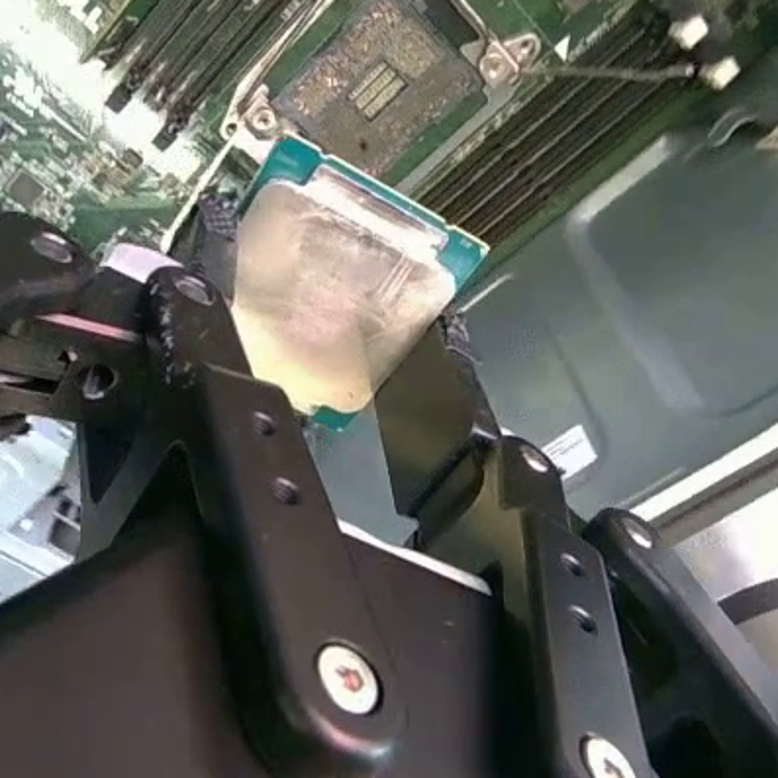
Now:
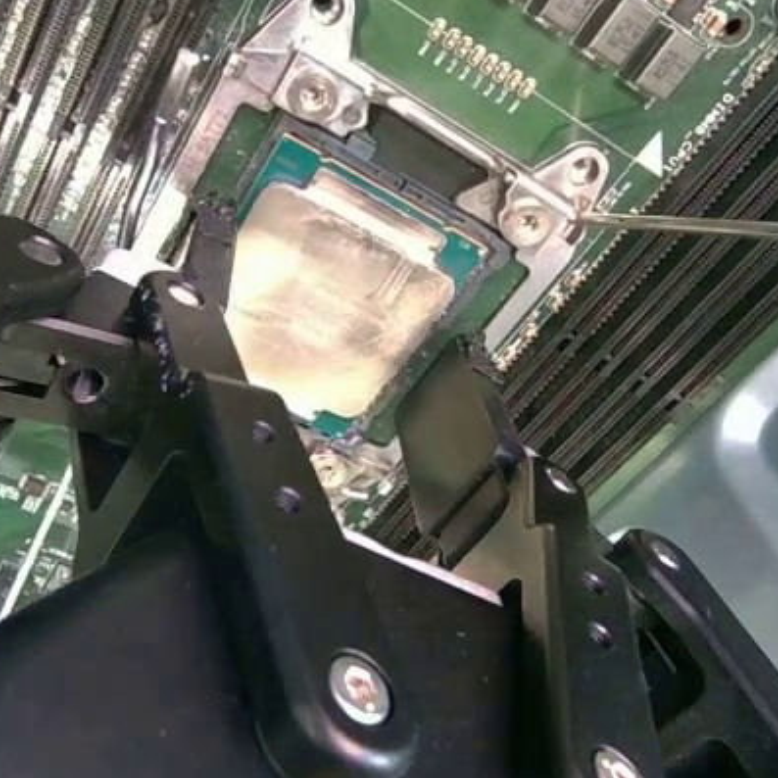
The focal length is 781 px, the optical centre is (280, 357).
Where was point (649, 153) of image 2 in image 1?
[561, 46]
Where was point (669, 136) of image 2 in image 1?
[573, 39]
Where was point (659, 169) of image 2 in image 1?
[564, 57]
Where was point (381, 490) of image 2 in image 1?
hidden
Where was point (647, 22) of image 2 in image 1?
out of view
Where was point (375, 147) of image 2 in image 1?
[427, 7]
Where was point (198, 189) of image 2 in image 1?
[329, 8]
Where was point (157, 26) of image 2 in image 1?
out of view
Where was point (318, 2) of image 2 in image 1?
out of view
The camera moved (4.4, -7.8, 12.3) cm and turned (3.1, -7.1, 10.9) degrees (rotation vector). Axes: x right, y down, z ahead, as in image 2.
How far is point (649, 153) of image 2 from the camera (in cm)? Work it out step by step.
Same point in image 1: (561, 46)
Lens distortion: small
Corrected for the turn = (561, 46) rotated by (-3.1, 7.1, -10.9) degrees = (604, 22)
Shift in y = 22 - 153 = -131 px
Pixels from centre = 22 - 357 = -335 px
Depth = (focal length × move down - pixels from centre × move ahead) / shift = (781 × (-7.8) - (-335) × 12.3) / (-131) = (-6091.8 - (-4120.5)) / (-131) = -1971.3 / (-131) = 15.0 cm
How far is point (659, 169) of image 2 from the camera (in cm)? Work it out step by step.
Same point in image 1: (564, 57)
Lens distortion: small
Corrected for the turn = (564, 57) rotated by (-3.1, 7.1, -10.9) degrees = (610, 32)
Shift in y = 32 - 169 = -137 px
Pixels from centre = 32 - 357 = -325 px
Depth = (focal length × move down - pixels from centre × move ahead) / shift = (781 × (-7.8) - (-325) × 12.3) / (-137) = (-6091.8 - (-3997.5)) / (-137) = -2094.3 / (-137) = 15.3 cm
